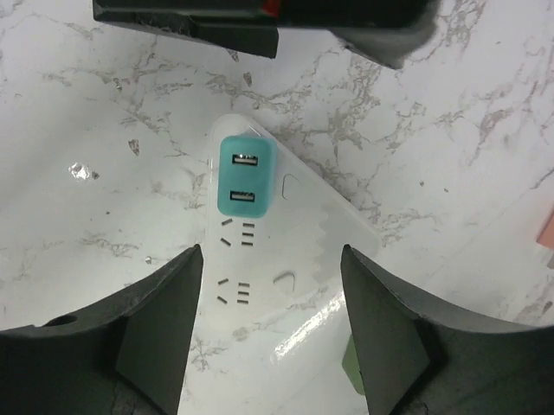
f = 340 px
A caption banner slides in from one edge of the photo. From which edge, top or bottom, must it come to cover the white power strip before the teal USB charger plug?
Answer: bottom
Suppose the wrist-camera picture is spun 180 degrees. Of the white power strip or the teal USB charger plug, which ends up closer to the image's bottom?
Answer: the teal USB charger plug
